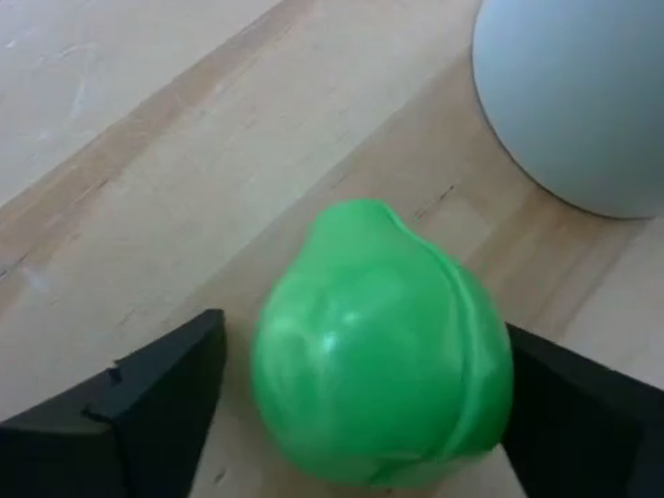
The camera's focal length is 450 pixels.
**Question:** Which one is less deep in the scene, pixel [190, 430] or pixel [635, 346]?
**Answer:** Pixel [190, 430].

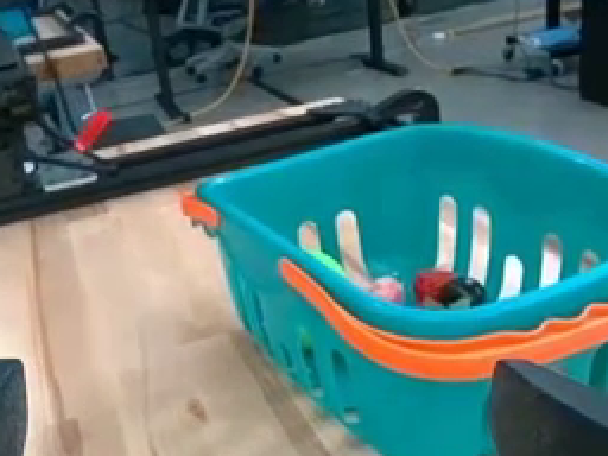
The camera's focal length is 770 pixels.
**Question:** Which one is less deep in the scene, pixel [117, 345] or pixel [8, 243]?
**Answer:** Pixel [117, 345].

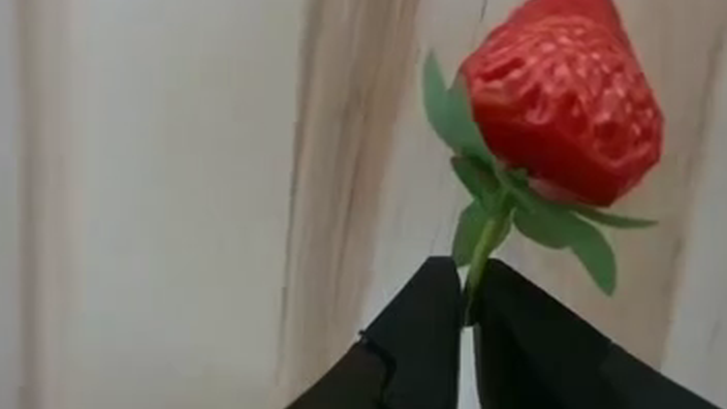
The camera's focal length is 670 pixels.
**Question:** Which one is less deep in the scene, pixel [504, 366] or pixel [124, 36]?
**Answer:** Pixel [504, 366].

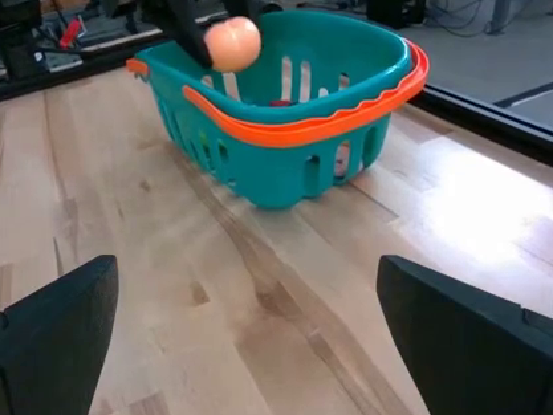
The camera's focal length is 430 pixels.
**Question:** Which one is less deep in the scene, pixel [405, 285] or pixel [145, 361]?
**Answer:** Pixel [405, 285].

